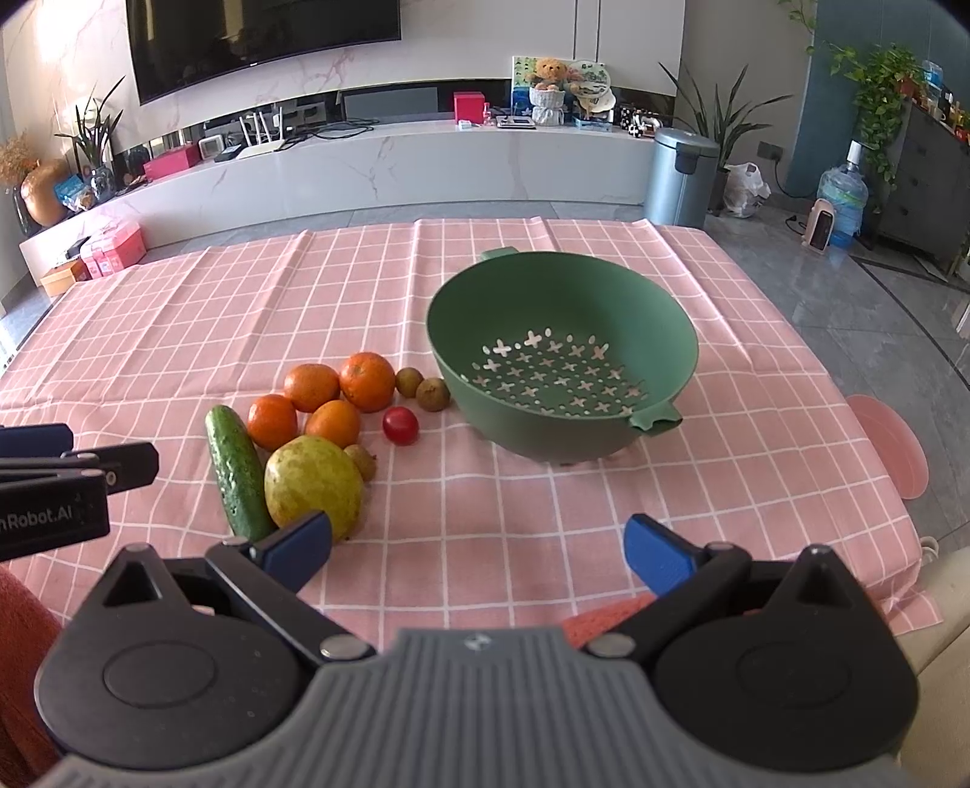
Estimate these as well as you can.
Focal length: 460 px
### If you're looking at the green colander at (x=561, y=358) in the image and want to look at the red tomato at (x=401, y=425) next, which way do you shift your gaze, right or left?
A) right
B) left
B)

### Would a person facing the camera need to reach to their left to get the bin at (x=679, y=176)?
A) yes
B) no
A)

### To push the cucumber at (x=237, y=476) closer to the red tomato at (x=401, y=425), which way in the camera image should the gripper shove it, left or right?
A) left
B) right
B)

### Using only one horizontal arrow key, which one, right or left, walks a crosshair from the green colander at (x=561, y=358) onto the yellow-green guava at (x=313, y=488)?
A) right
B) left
B)

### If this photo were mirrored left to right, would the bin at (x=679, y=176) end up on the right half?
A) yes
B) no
B)

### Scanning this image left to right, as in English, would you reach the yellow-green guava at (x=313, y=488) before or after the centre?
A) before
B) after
A)

